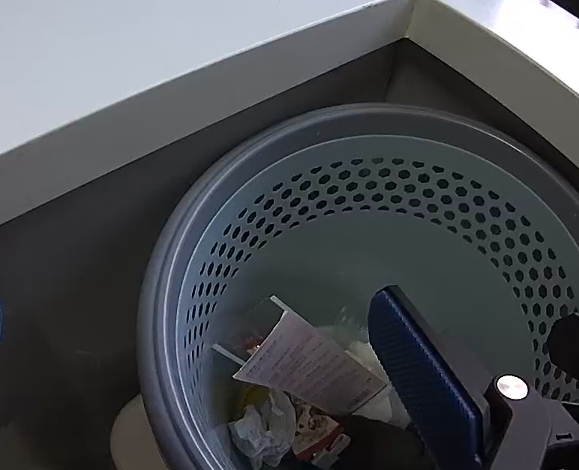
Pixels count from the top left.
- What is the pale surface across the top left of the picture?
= It is a white tabletop or shelf with a thick edge.
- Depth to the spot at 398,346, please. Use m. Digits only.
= 0.105
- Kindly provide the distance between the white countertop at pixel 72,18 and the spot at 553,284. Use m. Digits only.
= 0.333
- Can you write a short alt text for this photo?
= A view down into a round grey bin with perforated sides and some rubbish at the bottom, beside white furniture.
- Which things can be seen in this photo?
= There is a grey bin with rows of holes, a piece of paper or card, crumpled wrappers and other litter, white surfaces, a dark floor, and dark gripper parts at the lower right.
